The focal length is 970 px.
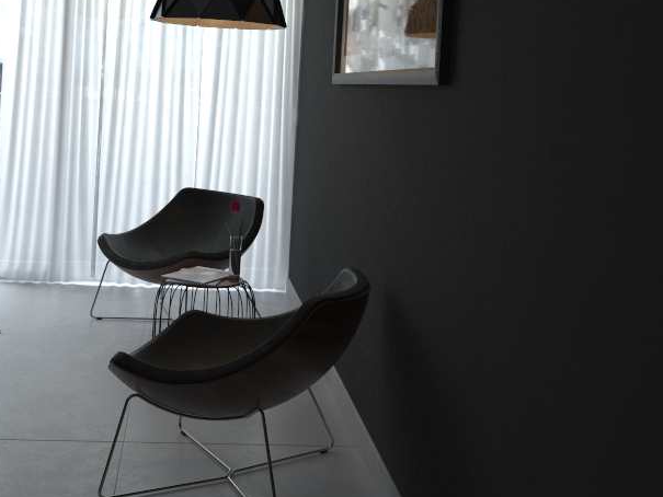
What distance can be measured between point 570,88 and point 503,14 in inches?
17.7

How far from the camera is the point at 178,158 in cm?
601

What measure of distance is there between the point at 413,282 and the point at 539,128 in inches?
42.6

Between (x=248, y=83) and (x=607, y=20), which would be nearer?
(x=607, y=20)

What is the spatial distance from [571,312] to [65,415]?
99.8 inches

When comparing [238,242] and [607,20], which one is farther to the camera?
[238,242]

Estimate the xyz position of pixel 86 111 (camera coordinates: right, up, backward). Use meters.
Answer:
(-1.52, 0.84, -5.90)

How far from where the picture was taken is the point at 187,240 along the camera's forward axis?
5522 mm

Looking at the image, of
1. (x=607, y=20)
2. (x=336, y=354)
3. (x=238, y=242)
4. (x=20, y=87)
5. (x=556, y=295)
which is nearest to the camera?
(x=607, y=20)

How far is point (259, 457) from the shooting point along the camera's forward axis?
3.54 meters

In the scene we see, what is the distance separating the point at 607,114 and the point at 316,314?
1419mm

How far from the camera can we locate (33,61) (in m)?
5.85

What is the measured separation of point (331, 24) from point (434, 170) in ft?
7.46

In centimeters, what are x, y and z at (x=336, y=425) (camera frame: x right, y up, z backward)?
(2, -68, -392)

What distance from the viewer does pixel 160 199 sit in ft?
20.0

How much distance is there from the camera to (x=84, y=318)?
5275 millimetres

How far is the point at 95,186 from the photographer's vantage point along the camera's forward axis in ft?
19.7

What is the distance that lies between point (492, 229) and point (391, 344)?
1.08 m

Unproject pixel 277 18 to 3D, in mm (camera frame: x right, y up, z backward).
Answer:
(-228, 979, -4041)

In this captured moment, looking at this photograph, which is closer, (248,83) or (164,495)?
(164,495)

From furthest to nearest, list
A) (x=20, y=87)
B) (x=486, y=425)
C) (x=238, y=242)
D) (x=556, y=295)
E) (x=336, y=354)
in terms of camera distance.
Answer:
(x=20, y=87), (x=238, y=242), (x=336, y=354), (x=486, y=425), (x=556, y=295)

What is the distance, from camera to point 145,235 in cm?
547

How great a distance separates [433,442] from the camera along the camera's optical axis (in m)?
2.70
